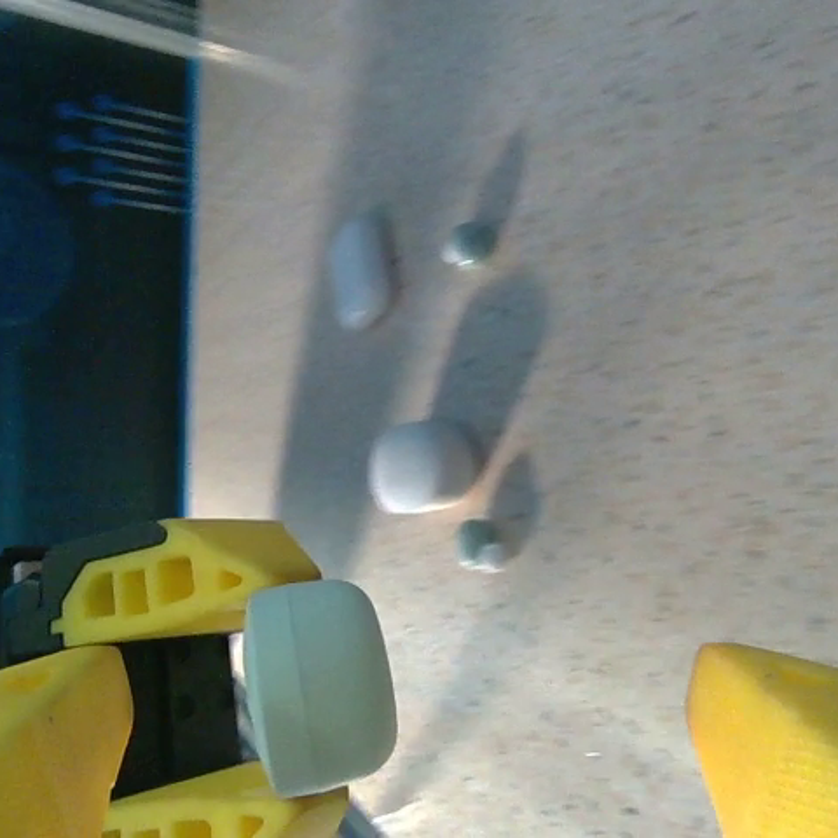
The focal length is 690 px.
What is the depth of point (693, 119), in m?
0.21
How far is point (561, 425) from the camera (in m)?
0.26
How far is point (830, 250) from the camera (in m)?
0.18
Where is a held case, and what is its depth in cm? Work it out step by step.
Location: (316, 685)
Edge pixels: (301, 583), (335, 788)
Size in pixels = sqrt((335 - 301)**2 + (788 - 583)**2) = 208 px
Real size ~ 3.7 cm
Distance from the camera = focal length * real size / size in pixels = 690 * 3.7 / 208 = 12.3 cm
